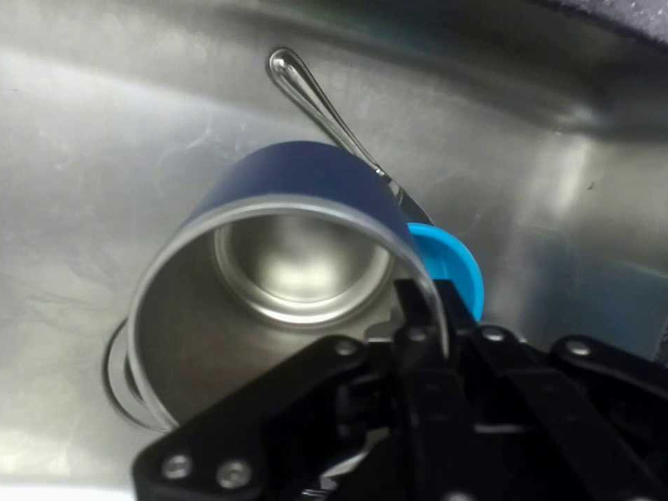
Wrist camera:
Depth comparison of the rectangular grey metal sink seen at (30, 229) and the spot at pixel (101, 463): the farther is the spot at pixel (101, 463).
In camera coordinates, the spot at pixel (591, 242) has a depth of 38.1cm.
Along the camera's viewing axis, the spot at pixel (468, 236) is 39.7cm out.
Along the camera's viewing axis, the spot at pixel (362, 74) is 33.9cm out.
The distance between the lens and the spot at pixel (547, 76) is 35.1cm.
